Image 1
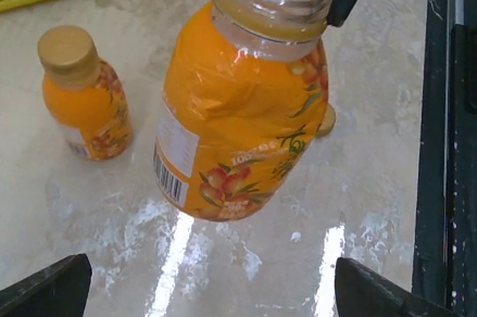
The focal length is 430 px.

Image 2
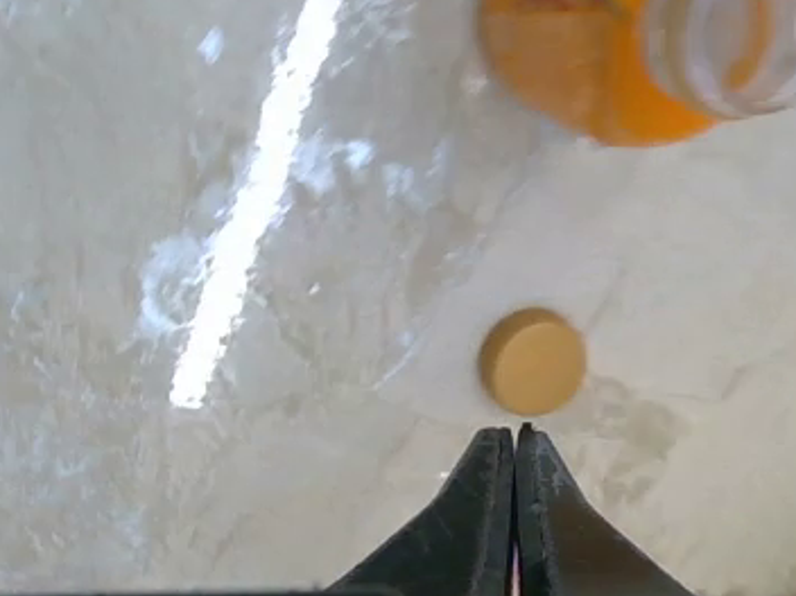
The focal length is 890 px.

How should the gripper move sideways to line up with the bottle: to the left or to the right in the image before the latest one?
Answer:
left
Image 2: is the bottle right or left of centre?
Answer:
right
